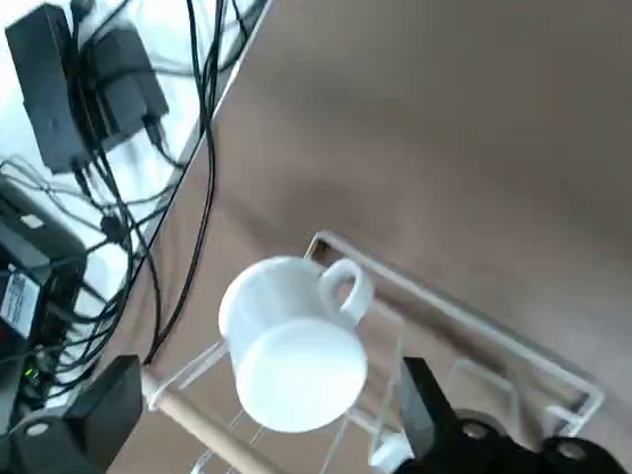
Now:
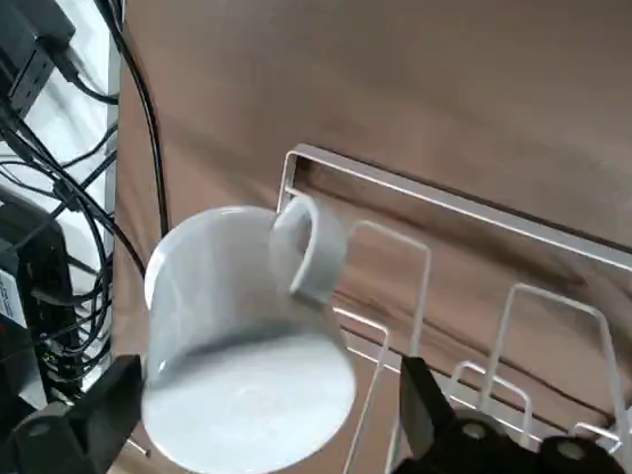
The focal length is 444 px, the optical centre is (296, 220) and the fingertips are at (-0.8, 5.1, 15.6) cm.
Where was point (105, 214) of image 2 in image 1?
[144, 252]
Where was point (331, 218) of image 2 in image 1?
[364, 278]
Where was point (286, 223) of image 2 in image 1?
[330, 276]
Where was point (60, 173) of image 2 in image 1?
[122, 210]
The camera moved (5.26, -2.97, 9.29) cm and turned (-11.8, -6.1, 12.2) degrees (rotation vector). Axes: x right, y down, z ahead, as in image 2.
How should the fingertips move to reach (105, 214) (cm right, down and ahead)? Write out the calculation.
Match in image 1: (144, 252)
Lens distortion: small
Corrected for the turn = (144, 252) rotated by (11.8, 6.1, -12.2) degrees = (195, 187)
Parallax in x = 195 - 105 = 90 px
Pixels from centre = 195 - 296 = -101 px
Depth = (focal length · move right - pixels from centre · move ahead) / parallax = (444 · 5.26 - (-101) · 9.29) / 90 = (2335.44 - (-938.29)) / 90 = 3273.73 / 90 = 36.4 cm
Right of the camera = (x - centre x) · depth / focal length = (105 - 296) · 36.4 / 444 = -15.7 cm
Down from the camera = (y - centre y) · depth / focal length = (214 - 220) · 36.4 / 444 = -0.5 cm
From the fingertips = (right, down, depth) - fingertips = (-15.7, -0.5, 36.4) - (-0.8, 5.1, 15.6) = (-14.9, -5.6, 20.8) cm
Between the fingers? no
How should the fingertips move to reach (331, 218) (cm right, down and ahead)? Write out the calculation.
Match in image 1: (364, 278)
Lens distortion: small
Corrected for the turn = (364, 278) rotated by (11.8, 6.1, -12.2) degrees = (414, 166)
Parallax in x = 414 - 331 = 83 px
Pixels from centre = 414 - 296 = 118 px
Depth = (focal length · move right - pixels from centre · move ahead) / parallax = (444 · 5.26 - 118 · 9.29) / 83 = (2335.44 - 1096.22) / 83 = 1239.22 / 83 = 14.9 cm
Right of the camera = (x - centre x) · depth / focal length = (331 - 296) · 14.9 / 444 = 1.2 cm
Down from the camera = (y - centre y) · depth / focal length = (218 - 220) · 14.9 / 444 = -0.1 cm
From the fingertips = (right, down, depth) - fingertips = (1.2, -0.1, 14.9) - (-0.8, 5.1, 15.6) = (2.0, -5.2, -0.7) cm
Between the fingers? no
